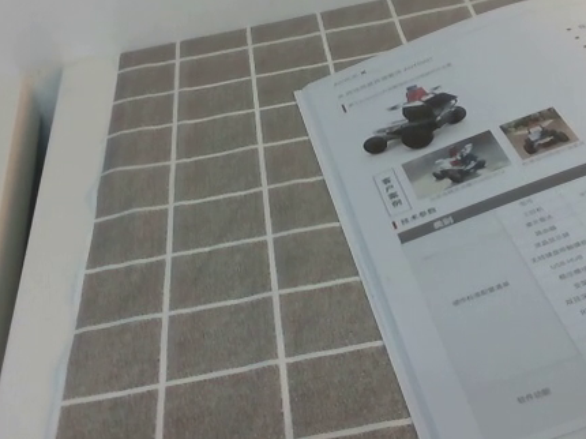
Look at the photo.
Estimate depth: pixel (x=401, y=190). I need it in centimetres.
Answer: Approximately 40.6 cm.
Judging by depth only, is the white strip at (x=22, y=301) nearer to the viewer than pixel (x=149, y=8)?
Answer: Yes.
Find the distance between the white strip at (x=22, y=301) and pixel (x=49, y=221). I need it in centimetres.
Answer: Approximately 6.2 cm.
